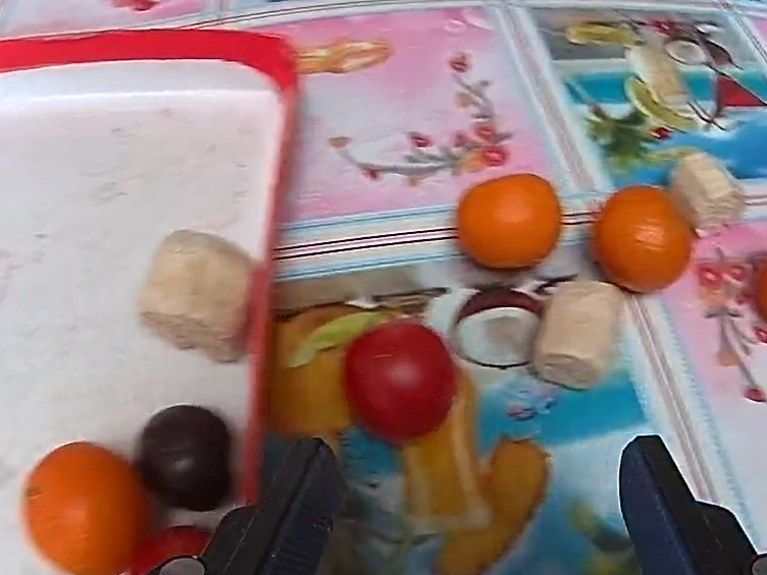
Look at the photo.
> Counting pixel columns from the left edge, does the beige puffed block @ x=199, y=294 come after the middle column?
No
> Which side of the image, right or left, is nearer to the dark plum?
Left
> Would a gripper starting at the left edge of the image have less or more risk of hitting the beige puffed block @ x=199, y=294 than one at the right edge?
More
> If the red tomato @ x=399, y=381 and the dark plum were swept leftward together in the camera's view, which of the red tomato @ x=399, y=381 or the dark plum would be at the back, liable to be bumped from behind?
The red tomato
